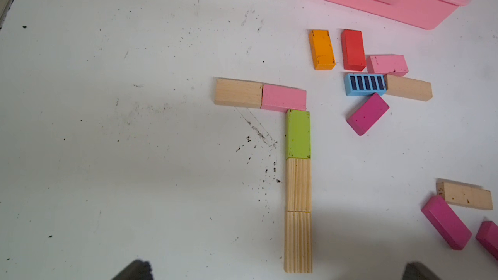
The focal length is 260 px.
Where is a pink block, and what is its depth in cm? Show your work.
Pixel: (284, 98)
Edge pixels: (262, 96), (306, 102)
Apparent size = sqrt((306 - 262)^2 + (102 - 96)^2) = 44 px
Actual size: about 5.9 cm
Distance from the camera = focal length * actual size / apparent size = 260 * 5.9 / 44 = 34.9 cm
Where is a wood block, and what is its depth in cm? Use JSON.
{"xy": [238, 93], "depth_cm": 33.0}
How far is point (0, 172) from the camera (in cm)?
26.6
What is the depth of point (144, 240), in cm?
27.1
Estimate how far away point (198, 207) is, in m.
0.291
